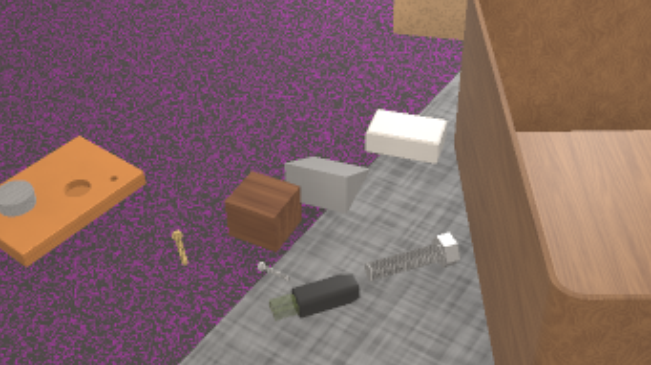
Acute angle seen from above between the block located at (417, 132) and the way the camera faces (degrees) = 71
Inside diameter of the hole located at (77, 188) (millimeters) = 20
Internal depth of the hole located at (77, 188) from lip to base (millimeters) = 6
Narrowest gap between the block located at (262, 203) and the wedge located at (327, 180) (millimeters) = 14
